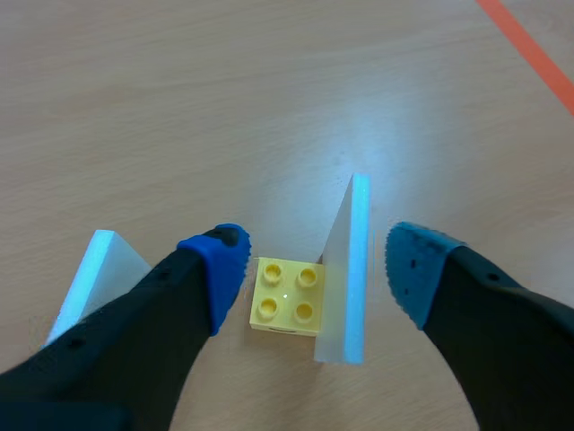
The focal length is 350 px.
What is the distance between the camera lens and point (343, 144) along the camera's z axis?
210 millimetres

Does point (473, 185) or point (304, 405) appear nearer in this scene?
point (304, 405)

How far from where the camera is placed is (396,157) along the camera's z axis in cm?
21.0

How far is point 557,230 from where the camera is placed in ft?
0.659

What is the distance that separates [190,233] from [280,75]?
0.119 meters

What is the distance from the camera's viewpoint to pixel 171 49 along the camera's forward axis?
0.229 m

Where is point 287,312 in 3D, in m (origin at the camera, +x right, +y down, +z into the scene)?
(-0.001, 0.040, 0.157)

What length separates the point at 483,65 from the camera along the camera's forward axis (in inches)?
9.74

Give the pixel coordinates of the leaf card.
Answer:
(352, 261)

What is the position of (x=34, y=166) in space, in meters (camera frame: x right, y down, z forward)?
(-0.139, -0.030, 0.189)

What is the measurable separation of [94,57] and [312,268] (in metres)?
0.194

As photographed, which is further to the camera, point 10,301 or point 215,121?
point 215,121

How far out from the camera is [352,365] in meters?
0.165

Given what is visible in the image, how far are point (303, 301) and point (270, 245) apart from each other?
0.038 meters

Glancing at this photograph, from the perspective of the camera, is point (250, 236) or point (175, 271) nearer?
point (175, 271)

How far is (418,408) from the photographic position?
15.9 centimetres

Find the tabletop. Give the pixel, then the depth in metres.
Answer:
(178, 91), 0.216 metres

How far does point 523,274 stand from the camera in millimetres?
189

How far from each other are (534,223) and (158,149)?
8.68 inches
